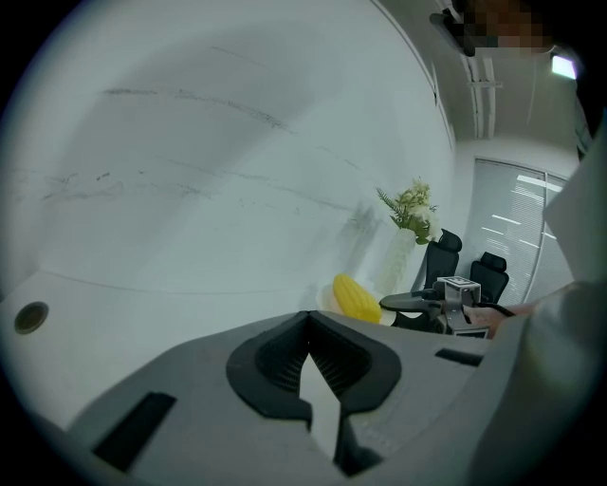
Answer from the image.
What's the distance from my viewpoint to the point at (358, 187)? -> approximately 13.9 inches
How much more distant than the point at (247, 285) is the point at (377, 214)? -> approximately 6.6 inches
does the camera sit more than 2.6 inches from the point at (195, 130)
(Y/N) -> Y
